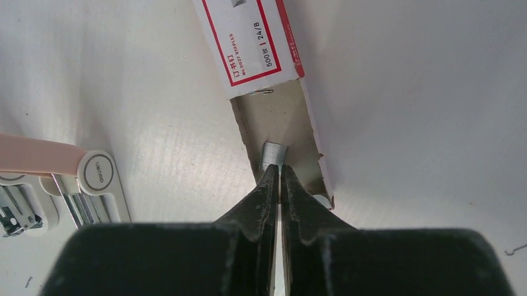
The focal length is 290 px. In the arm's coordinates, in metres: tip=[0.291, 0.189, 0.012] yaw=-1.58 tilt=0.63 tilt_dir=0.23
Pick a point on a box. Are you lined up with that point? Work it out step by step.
Box: at (238, 3)
Spot straight below the gripper: (281, 166)
Error right in the image ≈ -0.016 m
Error up in the image ≈ 0.079 m
Image right, in the arm's axes = (cos(yaw), sin(yaw)) = (cos(-1.58), sin(-1.58)) = (-0.009, -1.000)
Image up, in the arm's axes = (-sin(yaw), cos(yaw)) = (1.000, -0.009)
Move = error right · image right + error up · image up = -0.016 · (-0.009, -1.000) + 0.079 · (1.000, -0.009) = (0.079, 0.015) m
New position = tip + move = (0.291, 0.189) + (0.079, 0.015) = (0.370, 0.204) m
Length of the move = √(0.079² + 0.015²) = 0.080 m
Lined up (within 0.02 m)? 0.080 ≥ 0.02, so no
